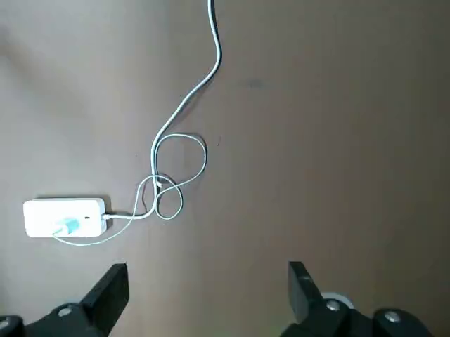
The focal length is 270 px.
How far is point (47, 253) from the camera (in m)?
0.670
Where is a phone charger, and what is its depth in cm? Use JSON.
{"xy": [61, 217], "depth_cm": 62.7}
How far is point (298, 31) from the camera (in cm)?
57.9
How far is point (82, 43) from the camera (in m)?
0.599
